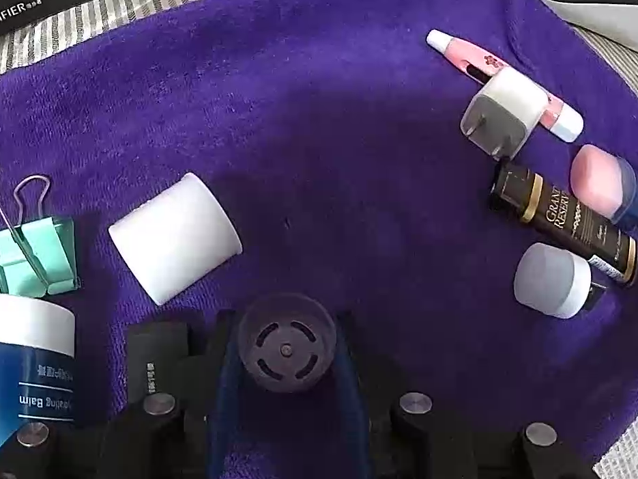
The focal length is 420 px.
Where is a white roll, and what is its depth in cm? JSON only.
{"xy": [177, 239], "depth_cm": 11.3}
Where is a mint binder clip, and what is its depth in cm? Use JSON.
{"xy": [23, 259], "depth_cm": 11.9}
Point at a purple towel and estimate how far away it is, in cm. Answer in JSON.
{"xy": [293, 99], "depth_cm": 17.0}
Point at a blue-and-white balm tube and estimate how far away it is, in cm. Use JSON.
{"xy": [16, 372], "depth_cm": 8.7}
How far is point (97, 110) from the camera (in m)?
0.154
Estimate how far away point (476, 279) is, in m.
0.137
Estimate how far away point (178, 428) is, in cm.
7.4
